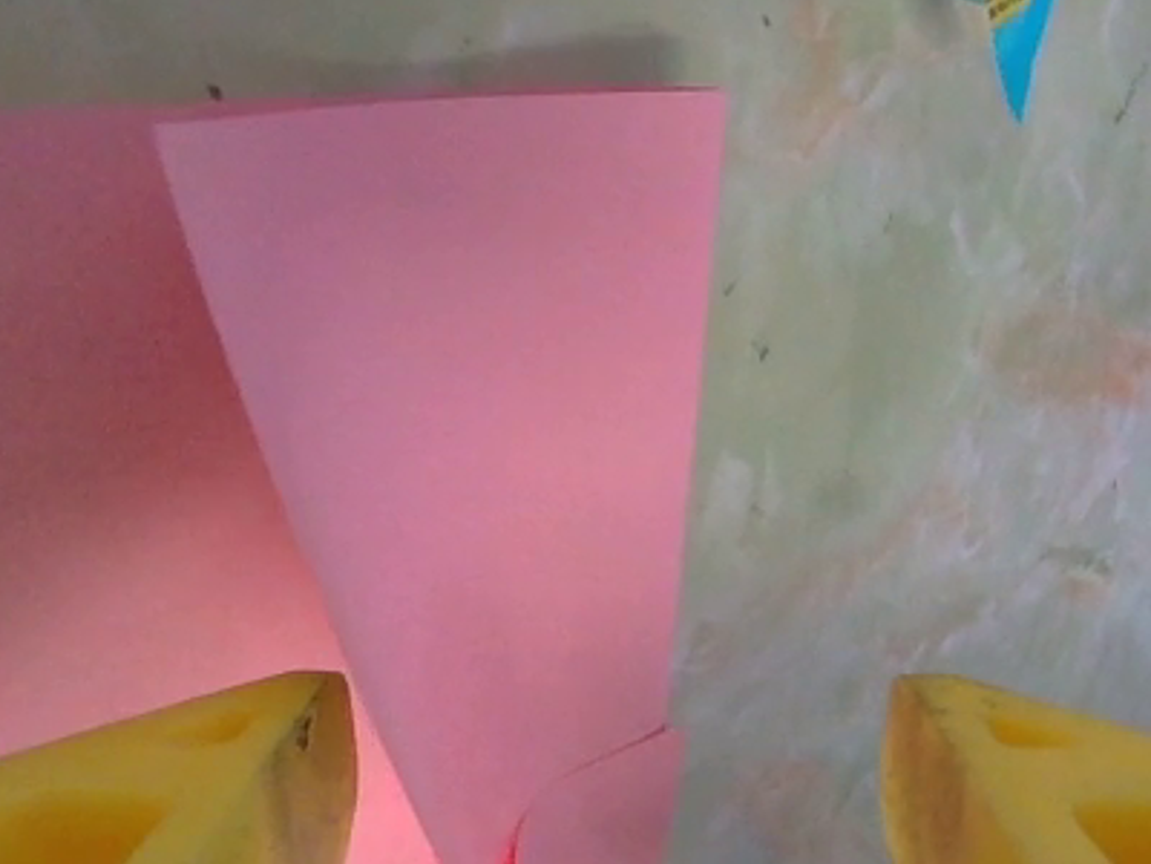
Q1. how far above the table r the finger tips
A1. I'd estimate 46 millimetres.

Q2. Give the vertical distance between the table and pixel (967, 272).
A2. It's 0 millimetres up.

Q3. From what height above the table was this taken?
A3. It's 100 millimetres up.

